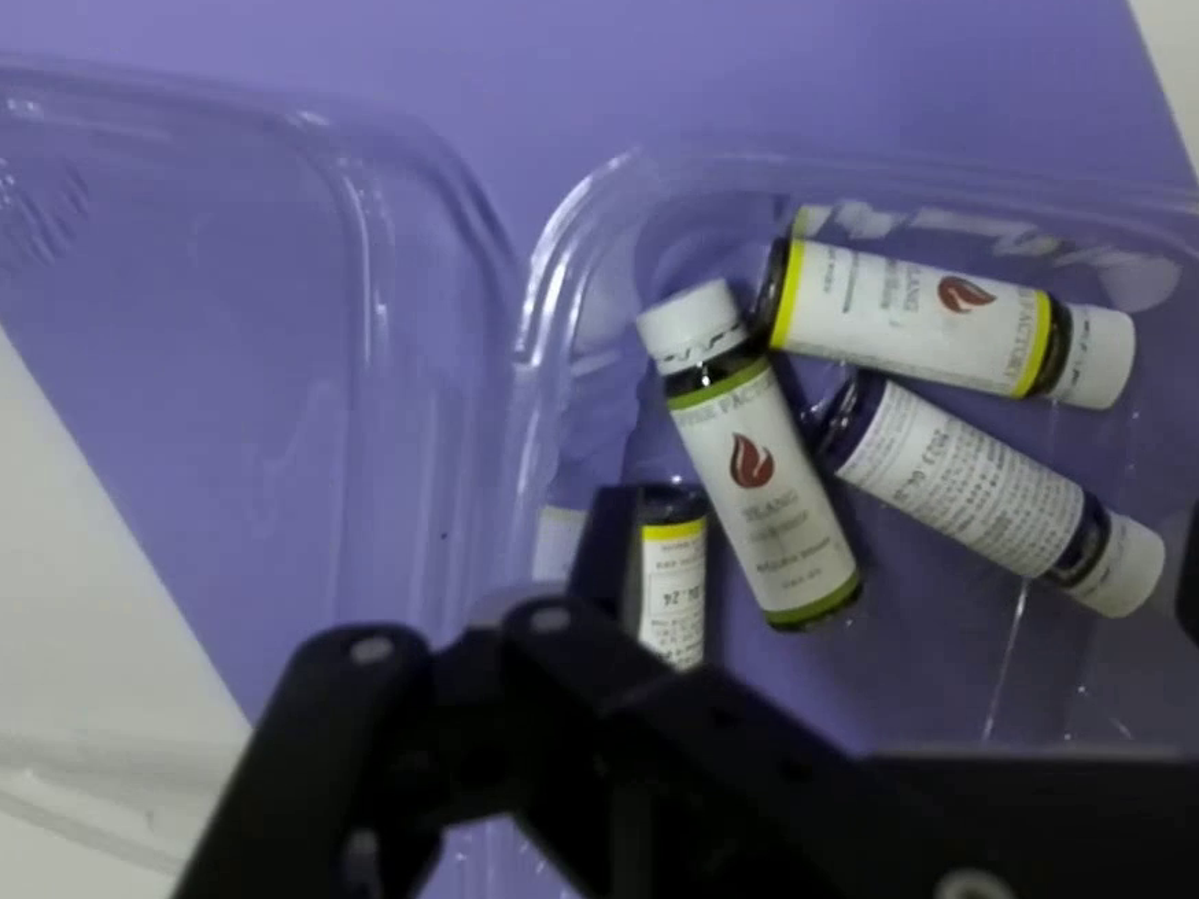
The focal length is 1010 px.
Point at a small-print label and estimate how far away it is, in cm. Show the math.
Location: (984, 485)
Opposite edges: (867, 430), (1069, 541)
Size in the image = √((1069 − 867)² + (541 − 430)²) = 230 px
True size ≈ 5.1 cm
Depth = focal length × true size / size in the image = 1010 × 5.1 / 230 = 22.4 cm
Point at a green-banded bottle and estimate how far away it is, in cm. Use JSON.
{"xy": [762, 492], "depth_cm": 21.8}
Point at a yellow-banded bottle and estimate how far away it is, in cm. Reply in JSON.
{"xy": [904, 316], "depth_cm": 20.8}
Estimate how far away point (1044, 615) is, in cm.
24.8
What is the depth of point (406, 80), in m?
0.225
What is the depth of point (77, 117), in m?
0.228
